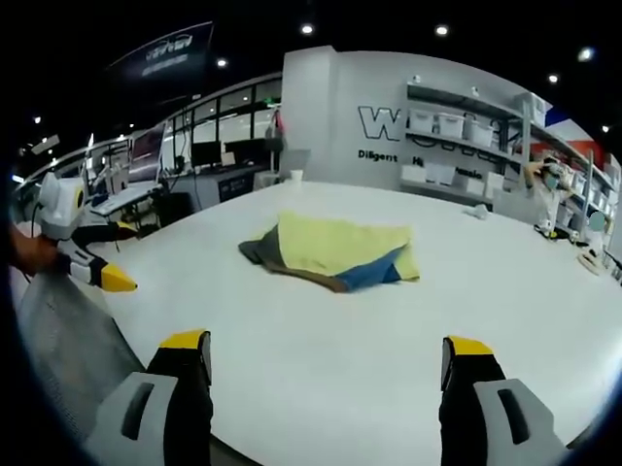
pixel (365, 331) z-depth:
24 centimeters
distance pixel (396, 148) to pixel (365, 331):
269 centimeters
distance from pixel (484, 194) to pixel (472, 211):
151 centimeters
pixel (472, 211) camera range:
78 centimeters
